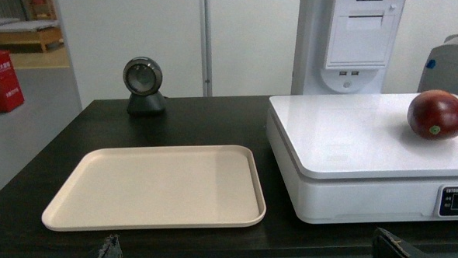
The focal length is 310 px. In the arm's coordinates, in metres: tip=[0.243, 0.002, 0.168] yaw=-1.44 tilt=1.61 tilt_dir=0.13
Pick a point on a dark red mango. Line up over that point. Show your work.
Dark red mango: at (434, 115)
Spot straight below the gripper: below the image
Offset right in the image: about 0.269 m
Offset up in the image: about 0.295 m
Image right, in the arm's axes = (cos(yaw), sin(yaw)) = (cos(-1.44), sin(-1.44)) = (0.130, -0.991)
Image up, in the arm's axes = (-sin(yaw), cos(yaw)) = (0.991, 0.130)
Move = offset right * image right + offset up * image up = 0.269 * (0.130, -0.991) + 0.295 * (0.991, 0.130) = (0.327, -0.228) m
Target = tip + move = (0.243, 0.002) + (0.327, -0.228) = (0.570, -0.226) m
Length of the move = sqrt(0.327^2 + (-0.228)^2) = 0.399 m
Lined up already (within 0.02 m)? 0.399 >= 0.02, so no
